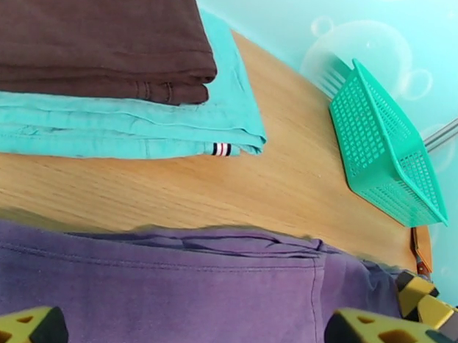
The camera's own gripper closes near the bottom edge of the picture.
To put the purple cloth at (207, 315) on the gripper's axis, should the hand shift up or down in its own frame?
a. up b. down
b
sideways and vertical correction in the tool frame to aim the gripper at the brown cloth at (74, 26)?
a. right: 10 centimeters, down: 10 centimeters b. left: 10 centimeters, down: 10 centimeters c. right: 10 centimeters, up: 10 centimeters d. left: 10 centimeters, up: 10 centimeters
d
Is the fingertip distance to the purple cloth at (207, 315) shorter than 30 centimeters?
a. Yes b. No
a
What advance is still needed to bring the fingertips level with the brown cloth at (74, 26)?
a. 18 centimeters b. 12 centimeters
a
